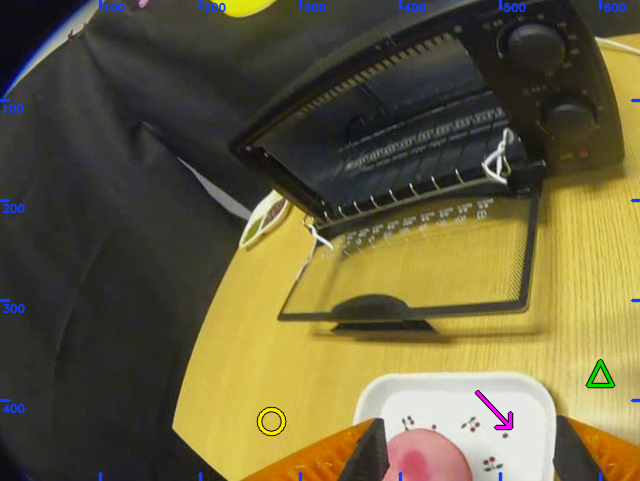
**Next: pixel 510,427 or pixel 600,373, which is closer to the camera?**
pixel 600,373

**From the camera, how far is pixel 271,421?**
35.1cm

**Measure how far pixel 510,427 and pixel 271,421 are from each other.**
27.7cm

